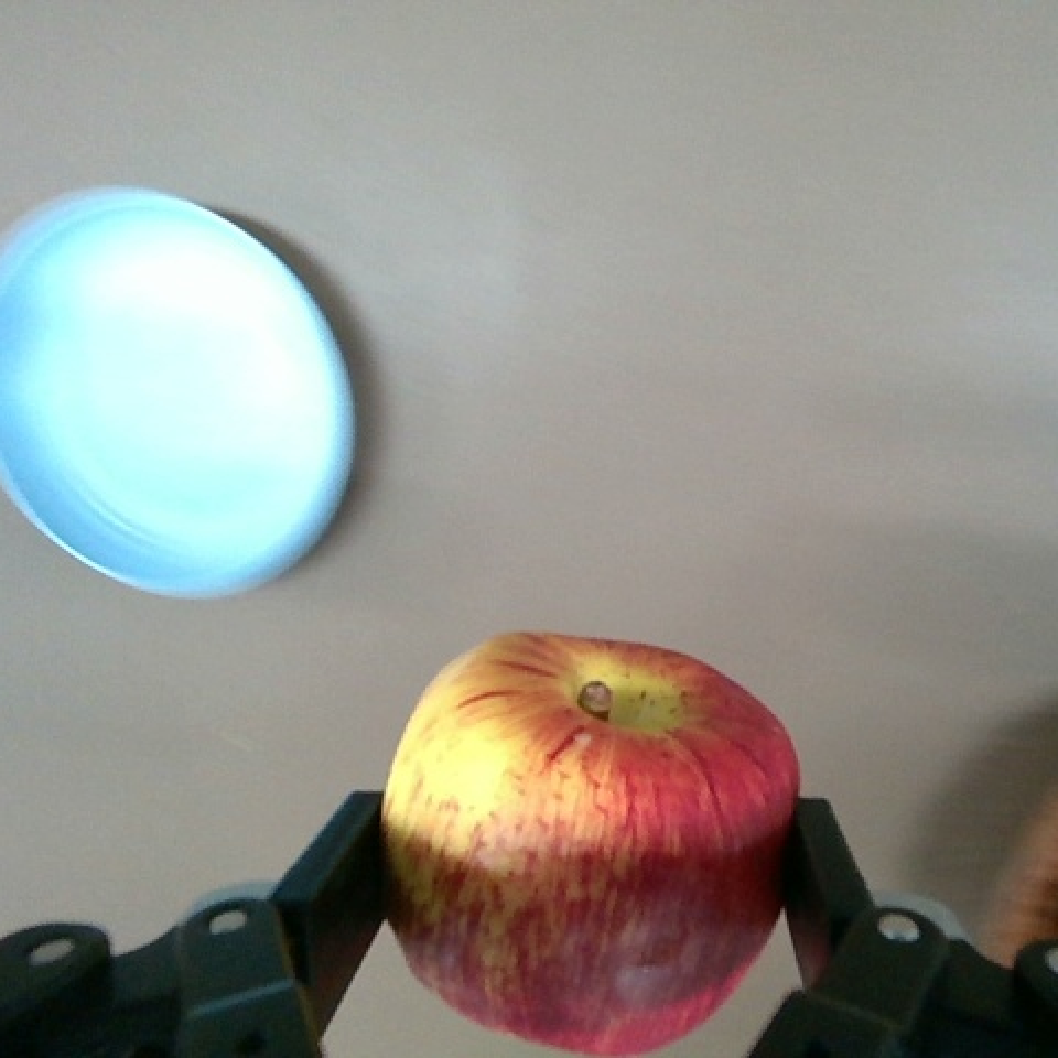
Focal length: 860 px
the plate at (x=157, y=386) width across = 22.7 centimeters.
the apple at (x=587, y=810)-the plate at (x=157, y=386) closer to camera = The apple.
